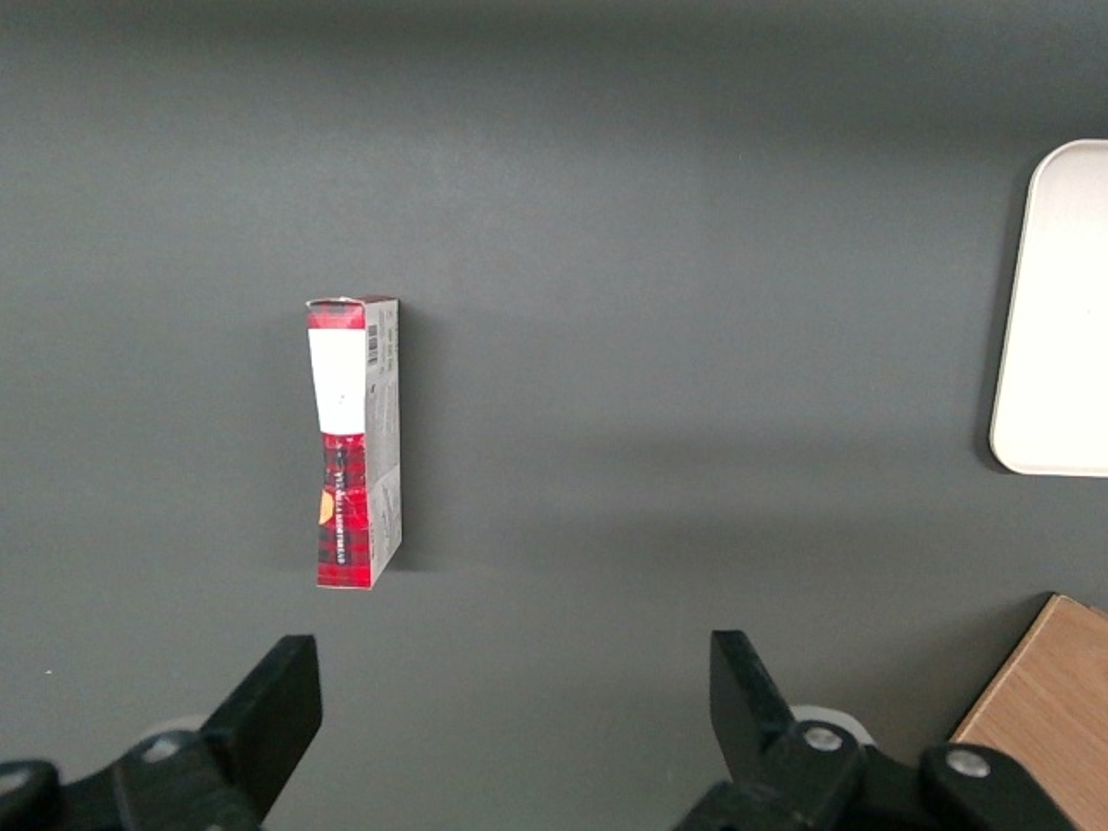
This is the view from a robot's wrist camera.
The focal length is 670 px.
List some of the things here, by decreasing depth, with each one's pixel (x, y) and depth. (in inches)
white plastic tray: [1051, 407]; 21.6 in
brown wooden block: [1046, 708]; 21.5 in
red and white box: [354, 341]; 17.1 in

